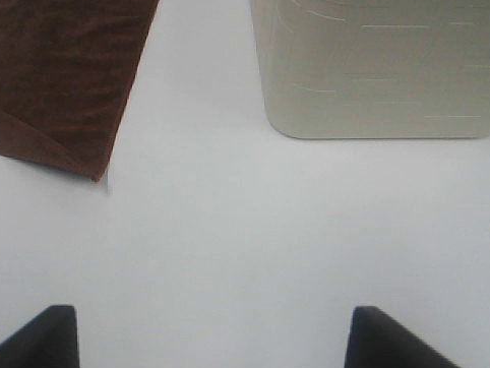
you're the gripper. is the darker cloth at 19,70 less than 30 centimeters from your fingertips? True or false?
False
